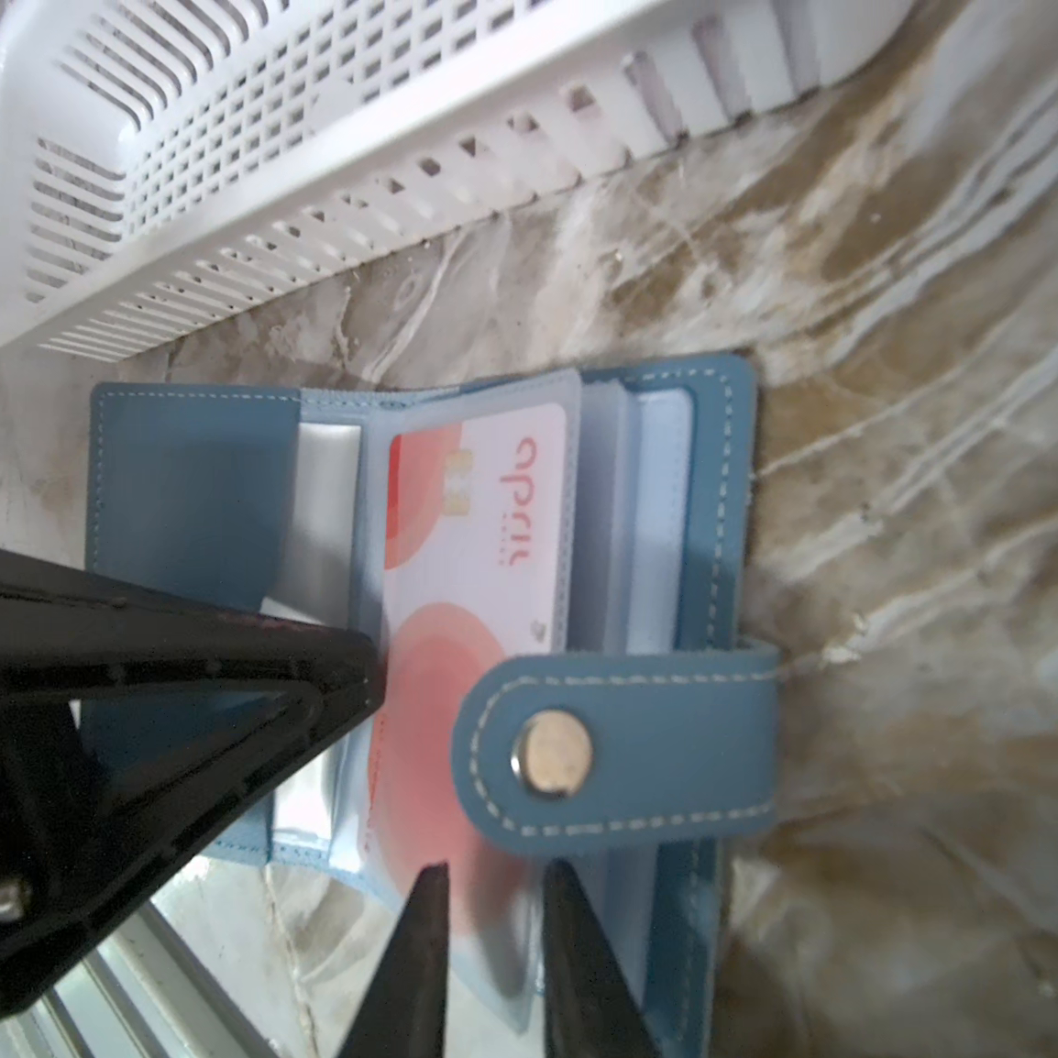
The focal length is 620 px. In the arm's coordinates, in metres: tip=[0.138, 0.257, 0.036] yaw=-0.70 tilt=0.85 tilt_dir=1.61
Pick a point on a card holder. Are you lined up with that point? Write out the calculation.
Card holder: pixel (205, 471)
Going straight down, the gripper lands at: (511, 885)
Offset right in the image ≈ -0.078 m
Offset up in the image ≈ 0.073 m
Image right, in the arm's axes = (cos(yaw), sin(yaw)) = (cos(-0.70), sin(-0.70)) = (0.765, -0.644)
Image up, in the arm's axes = (-sin(yaw), cos(yaw)) = (0.644, 0.765)
Move = offset right × image right + offset up × image up = -0.078 × (0.765, -0.644) + 0.073 × (0.644, 0.765) = (-0.013, 0.106) m
Goal = tip + move = (0.138, 0.257) + (-0.013, 0.106) = (0.125, 0.363) m
Distance to move = √((-0.013)² + 0.106²) = 0.107 m
Lined up (within 0.02 m)? 0.107 ≥ 0.02, so no
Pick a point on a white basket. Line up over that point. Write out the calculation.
White basket: pixel (217, 150)
Going straight down, the gripper lands at: (511, 885)
Offset right in the image ≈ -0.112 m
Offset up in the image ≈ 0.175 m
Image right, in the arm's axes = (cos(yaw), sin(yaw)) = (cos(-0.70), sin(-0.70)) = (0.765, -0.644)
Image up, in the arm's axes = (-sin(yaw), cos(yaw)) = (0.644, 0.765)
Move = offset right × image right + offset up × image up = -0.112 × (0.765, -0.644) + 0.175 × (0.644, 0.765) = (0.027, 0.206) m
Goal = tip + move = (0.138, 0.257) + (0.027, 0.206) = (0.165, 0.463) m
Distance to move = √(0.027² + 0.206²) = 0.208 m
Lined up already (within 0.02 m)? 0.208 ≥ 0.02, so no
